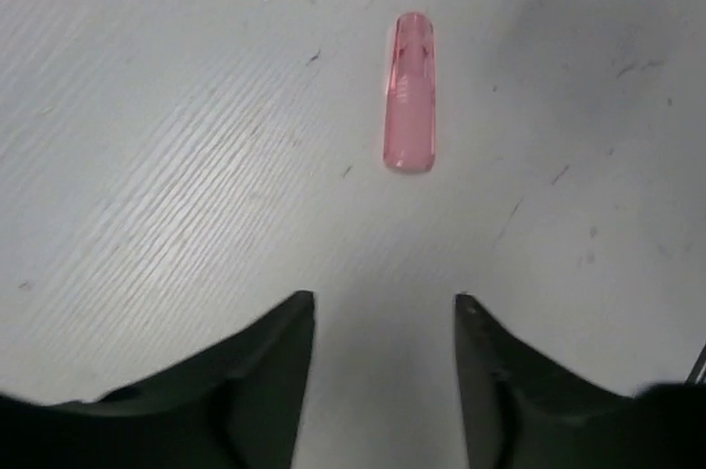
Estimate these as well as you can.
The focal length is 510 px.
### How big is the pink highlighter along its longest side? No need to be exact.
Approximately 9 cm.

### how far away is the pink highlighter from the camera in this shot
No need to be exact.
Approximately 27 cm.

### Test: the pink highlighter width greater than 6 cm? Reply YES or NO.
NO.

